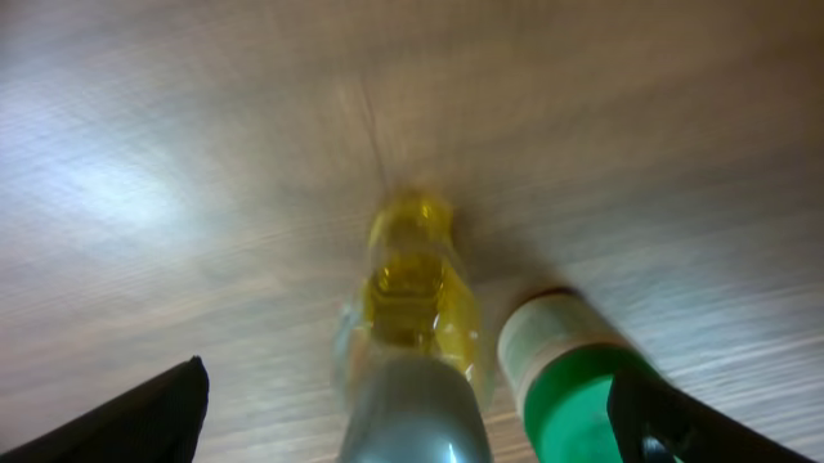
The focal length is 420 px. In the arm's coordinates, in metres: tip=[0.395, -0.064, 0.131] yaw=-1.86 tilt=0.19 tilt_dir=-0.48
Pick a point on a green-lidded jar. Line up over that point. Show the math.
Green-lidded jar: pixel (564, 351)
Going straight down, the gripper lands at: (399, 239)
Offset right in the image ~ 0.072 m
Offset up in the image ~ -0.039 m
Image right, in the arm's axes = (cos(yaw), sin(yaw)) = (cos(-1.86), sin(-1.86)) = (-0.285, -0.958)
Image up, in the arm's axes = (-sin(yaw), cos(yaw)) = (0.958, -0.285)
Move = offset right * image right + offset up * image up = 0.072 * (-0.285, -0.958) + (-0.039) * (0.958, -0.285) = (-0.058, -0.058) m
New position = tip + move = (0.395, -0.064) + (-0.058, -0.058) = (0.337, -0.122) m
Distance to move = sqrt((-0.058)**2 + (-0.058)**2) = 0.082 m
Lined up to begin with (within 0.02 m)? 0.082 >= 0.02, so no
